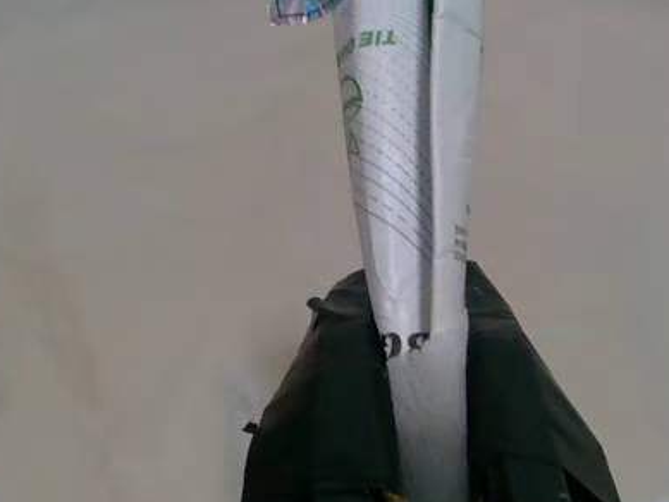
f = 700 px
How far does the camera sit from the white squeeze tube at <405, 133>?
Options: 82 millimeters | 52 millimeters
82 millimeters
Estimate how far from the lens the point at <23, 487> is.
Options: 216 millimeters | 362 millimeters
362 millimeters
How far is the point at <503, 401> from me, looking through this camera?
Options: 70 millimeters | 122 millimeters
70 millimeters
need distance the white squeeze tube at <405, 133> to the point at <379, 356>
Options: 14 millimeters | 26 millimeters | 7 millimeters
26 millimeters
Camera-to-point at <379, 356> range?
Options: 120 millimeters | 188 millimeters | 76 millimeters | 295 millimeters
76 millimeters
i need the depth for the point at <4, 260>
Options: 451 millimeters | 258 millimeters | 147 millimeters
451 millimeters
Which of the point at <570, 262> or the point at <422, 81> is the shorter distance from the camera?
Options: the point at <570, 262> | the point at <422, 81>
the point at <422, 81>
